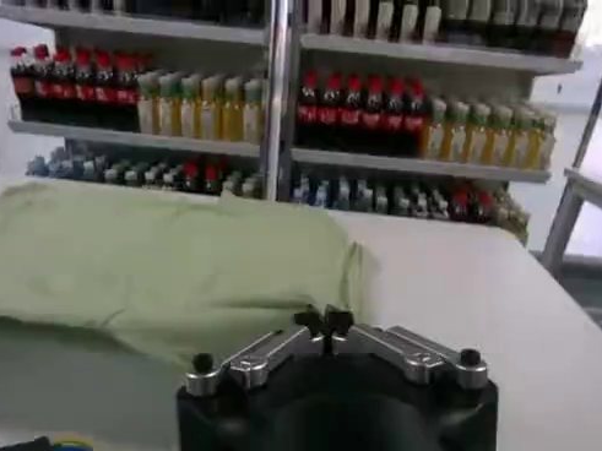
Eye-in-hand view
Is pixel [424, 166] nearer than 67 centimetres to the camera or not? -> no
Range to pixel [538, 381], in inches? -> Looks like 14.3 inches.
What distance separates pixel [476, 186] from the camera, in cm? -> 151.8 centimetres from the camera.
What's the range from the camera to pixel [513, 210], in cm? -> About 143.0 centimetres from the camera.
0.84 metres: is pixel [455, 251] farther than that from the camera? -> no
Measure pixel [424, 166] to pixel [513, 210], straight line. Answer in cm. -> Around 38.1 centimetres.
